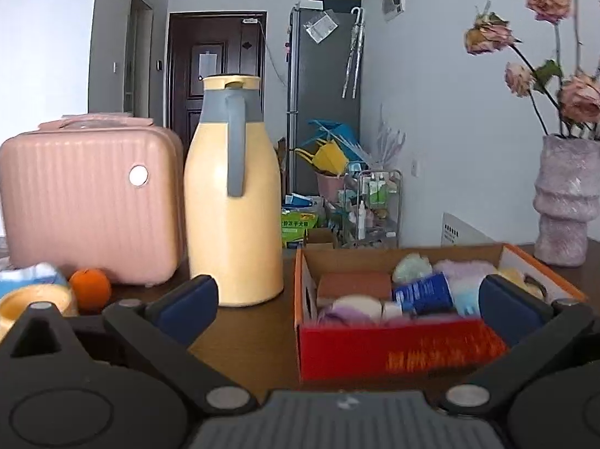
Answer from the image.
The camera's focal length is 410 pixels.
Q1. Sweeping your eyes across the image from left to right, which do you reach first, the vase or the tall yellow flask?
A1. The tall yellow flask

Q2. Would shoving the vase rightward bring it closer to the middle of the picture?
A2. No

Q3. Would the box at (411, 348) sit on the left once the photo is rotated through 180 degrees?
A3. Yes

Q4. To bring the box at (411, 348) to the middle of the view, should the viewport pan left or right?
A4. Right

